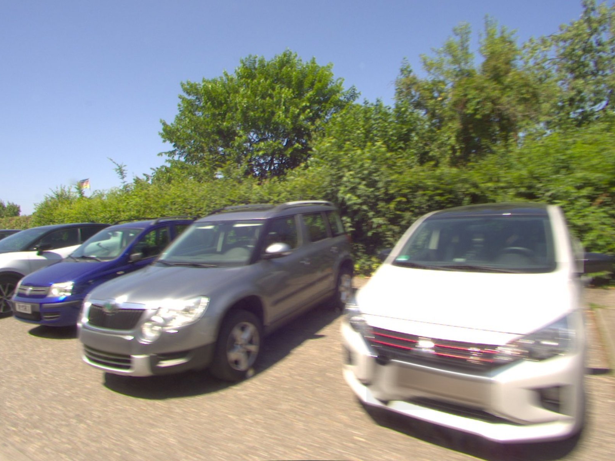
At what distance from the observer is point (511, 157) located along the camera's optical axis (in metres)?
8.77

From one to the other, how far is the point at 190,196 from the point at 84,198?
7898 mm

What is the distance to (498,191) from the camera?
7.07 m

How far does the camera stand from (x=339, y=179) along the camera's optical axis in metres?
8.37

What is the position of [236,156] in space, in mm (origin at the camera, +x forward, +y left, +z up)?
(17226, 3237, 3244)

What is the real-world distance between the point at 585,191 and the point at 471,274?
4.66m

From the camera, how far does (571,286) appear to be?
2563mm

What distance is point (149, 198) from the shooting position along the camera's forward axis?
42.7 ft

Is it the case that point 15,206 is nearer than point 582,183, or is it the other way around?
point 582,183

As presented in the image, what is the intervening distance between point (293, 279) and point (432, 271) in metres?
1.82

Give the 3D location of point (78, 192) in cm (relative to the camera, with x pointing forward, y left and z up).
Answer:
(1702, 1034, 164)

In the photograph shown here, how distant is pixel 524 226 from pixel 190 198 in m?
9.70

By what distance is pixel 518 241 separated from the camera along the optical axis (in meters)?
4.76

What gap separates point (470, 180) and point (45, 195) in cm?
1800

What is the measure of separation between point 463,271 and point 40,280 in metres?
5.46

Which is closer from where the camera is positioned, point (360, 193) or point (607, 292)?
point (607, 292)

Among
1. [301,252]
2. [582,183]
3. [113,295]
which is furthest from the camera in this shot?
[582,183]

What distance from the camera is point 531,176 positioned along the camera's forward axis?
6729mm

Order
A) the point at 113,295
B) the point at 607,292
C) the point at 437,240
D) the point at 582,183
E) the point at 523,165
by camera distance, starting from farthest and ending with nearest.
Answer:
the point at 523,165
the point at 582,183
the point at 607,292
the point at 437,240
the point at 113,295

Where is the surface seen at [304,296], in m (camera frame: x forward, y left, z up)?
(4.88, 0.04, -0.83)

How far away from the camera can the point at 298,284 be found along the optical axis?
4.48 meters

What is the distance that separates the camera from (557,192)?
6163 millimetres

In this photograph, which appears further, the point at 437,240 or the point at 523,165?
the point at 523,165
